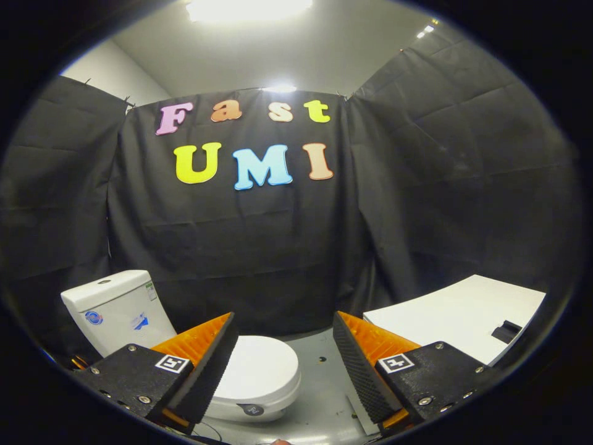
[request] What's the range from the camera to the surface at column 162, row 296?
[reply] 96.0 centimeters.
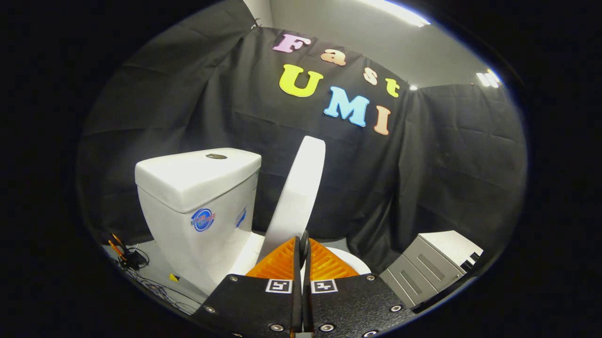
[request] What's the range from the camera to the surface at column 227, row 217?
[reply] 25.5 centimeters.
